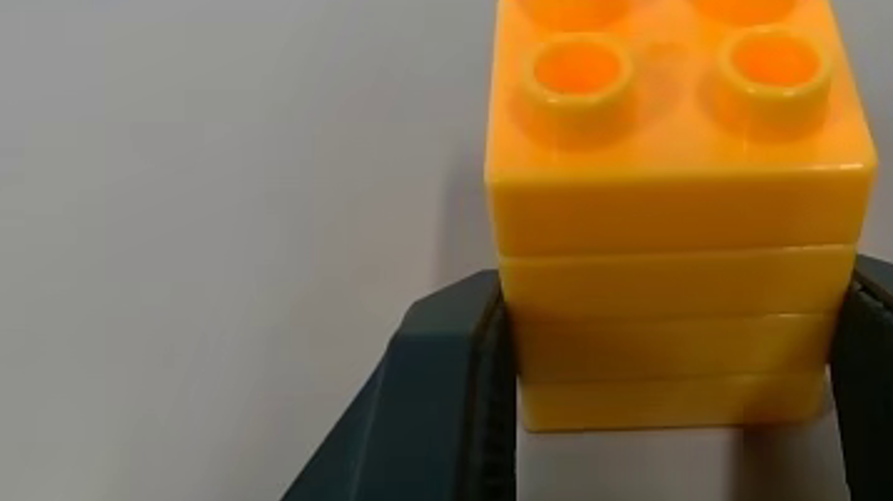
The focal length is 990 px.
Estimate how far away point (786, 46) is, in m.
0.083
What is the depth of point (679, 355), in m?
0.095
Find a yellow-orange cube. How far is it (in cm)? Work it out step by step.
Pixel: (674, 180)
Opposite edges: (487, 183), (874, 172)
Size in the image = √((874 - 487)² + (183 - 172)²) = 387 px
Real size ≈ 3.1 cm
Depth = focal length · real size / size in the image = 990 · 3.1 / 387 = 7.9 cm
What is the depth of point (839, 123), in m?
0.081
